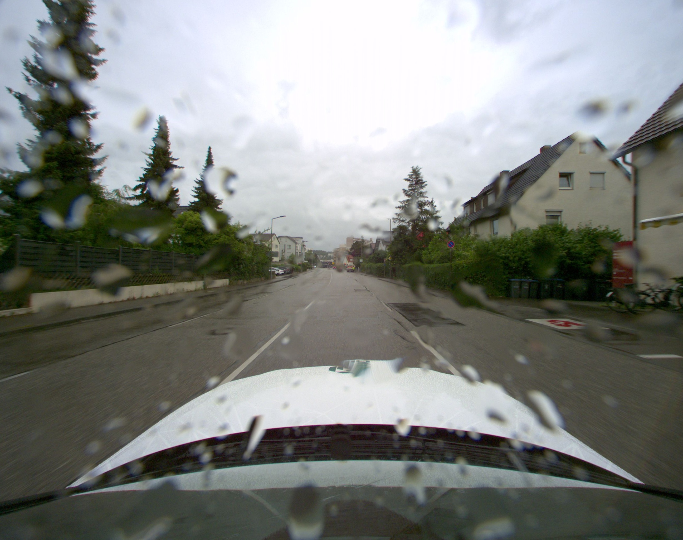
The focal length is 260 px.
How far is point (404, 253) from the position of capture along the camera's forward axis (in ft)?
98.7

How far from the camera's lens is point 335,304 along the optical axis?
10.9 m

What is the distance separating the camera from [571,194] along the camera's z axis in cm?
1728

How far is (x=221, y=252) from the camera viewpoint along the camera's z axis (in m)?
21.2

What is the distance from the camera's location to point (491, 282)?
1318cm

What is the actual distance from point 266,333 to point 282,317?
2.11 m

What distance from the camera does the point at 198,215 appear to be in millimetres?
21843

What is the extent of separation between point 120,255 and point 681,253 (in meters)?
22.7

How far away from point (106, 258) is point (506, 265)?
1905cm

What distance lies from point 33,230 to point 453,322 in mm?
17026

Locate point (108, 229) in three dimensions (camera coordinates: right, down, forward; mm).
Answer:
(-14811, -2388, 15899)

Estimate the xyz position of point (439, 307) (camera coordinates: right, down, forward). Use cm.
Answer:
(361, 149, 993)

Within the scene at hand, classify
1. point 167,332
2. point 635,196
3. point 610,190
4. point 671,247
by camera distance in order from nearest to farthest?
point 167,332, point 671,247, point 635,196, point 610,190

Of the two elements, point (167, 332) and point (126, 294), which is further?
point (126, 294)

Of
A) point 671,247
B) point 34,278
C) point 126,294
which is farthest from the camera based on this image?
point 126,294

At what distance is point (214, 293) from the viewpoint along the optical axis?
16.4m

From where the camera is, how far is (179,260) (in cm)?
1676

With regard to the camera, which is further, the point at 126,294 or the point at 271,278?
the point at 271,278

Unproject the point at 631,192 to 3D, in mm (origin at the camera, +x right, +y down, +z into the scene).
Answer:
(11439, -2994, 10244)

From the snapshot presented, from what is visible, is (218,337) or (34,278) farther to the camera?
(34,278)

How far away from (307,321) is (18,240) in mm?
13284

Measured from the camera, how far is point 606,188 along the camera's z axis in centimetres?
1729

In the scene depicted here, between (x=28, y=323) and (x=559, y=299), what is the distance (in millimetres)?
18638
